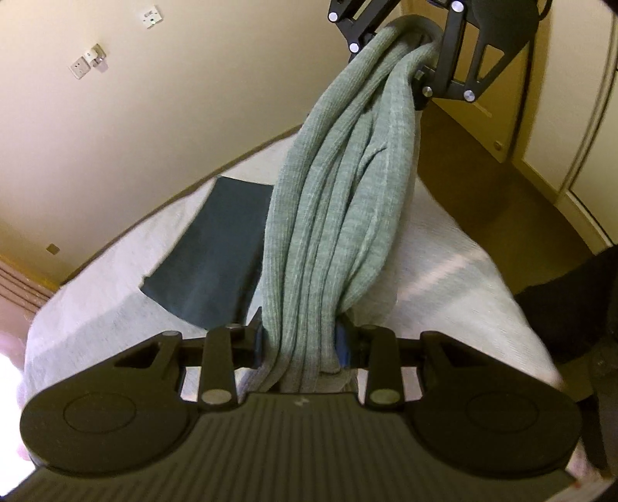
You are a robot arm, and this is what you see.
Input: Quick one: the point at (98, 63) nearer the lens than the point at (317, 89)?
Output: Yes
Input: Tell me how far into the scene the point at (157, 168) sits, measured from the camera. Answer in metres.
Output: 1.298 meters
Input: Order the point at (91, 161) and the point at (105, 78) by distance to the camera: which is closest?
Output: The point at (105, 78)
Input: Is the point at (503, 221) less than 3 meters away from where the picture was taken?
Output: Yes
